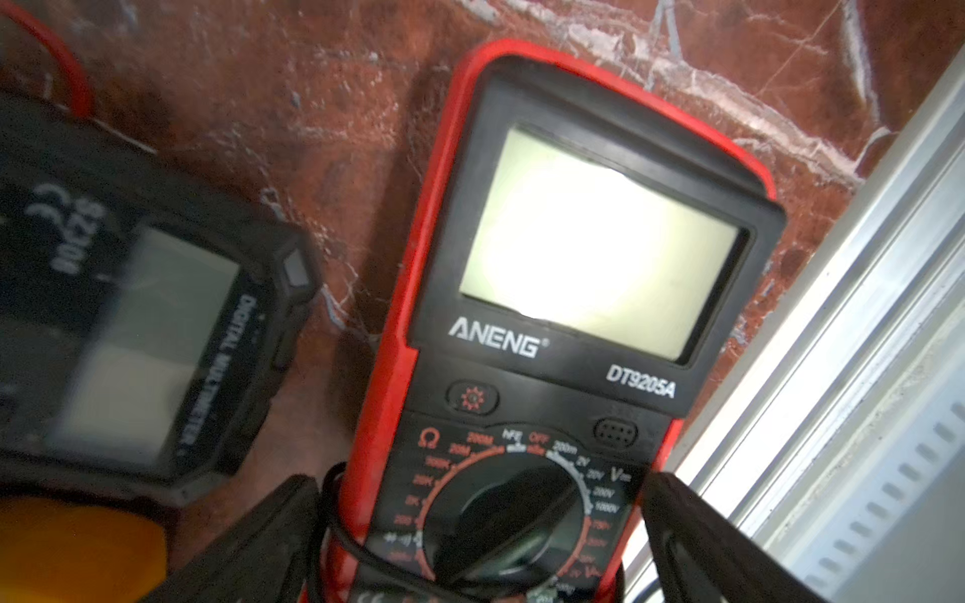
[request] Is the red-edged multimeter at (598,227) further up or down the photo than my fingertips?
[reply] up
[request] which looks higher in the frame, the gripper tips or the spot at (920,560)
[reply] the gripper tips
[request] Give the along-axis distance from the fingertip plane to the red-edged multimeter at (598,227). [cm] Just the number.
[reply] 1.0
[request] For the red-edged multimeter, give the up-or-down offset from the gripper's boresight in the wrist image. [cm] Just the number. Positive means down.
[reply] -6.8
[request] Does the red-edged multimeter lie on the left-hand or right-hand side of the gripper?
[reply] right
